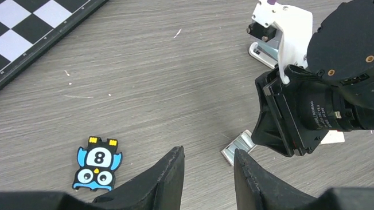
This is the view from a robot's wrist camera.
- Euclidean distance to the black-and-blue owl gadget @ <97, 163> from fingertips: 0.222 metres.
